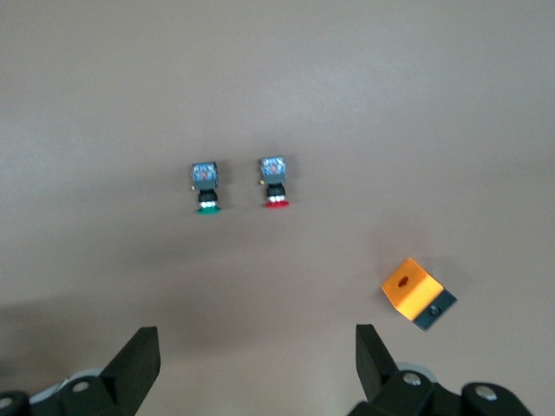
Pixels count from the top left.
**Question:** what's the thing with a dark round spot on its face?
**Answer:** It's an orange block with a dark blue-grey part on one end.

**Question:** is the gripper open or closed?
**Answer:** open

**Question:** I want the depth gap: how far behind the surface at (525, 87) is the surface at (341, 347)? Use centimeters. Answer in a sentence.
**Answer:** From the camera, the surface at (341, 347) is more distant than the surface at (525, 87) by 10.0 cm.

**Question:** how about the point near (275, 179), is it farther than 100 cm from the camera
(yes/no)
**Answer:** no

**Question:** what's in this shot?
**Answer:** Two small blue-patterned items with colored ends and a two-tone block sit on a plain grey surface, with black gripper fingers at the bottom edge.

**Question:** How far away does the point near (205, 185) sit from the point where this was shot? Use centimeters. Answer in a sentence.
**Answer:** The camera sees the point near (205, 185) at a depth of 50.1 cm.

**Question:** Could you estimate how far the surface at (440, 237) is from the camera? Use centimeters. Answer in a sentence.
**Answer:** The surface at (440, 237) has a depth from the camera of 55.5 cm.

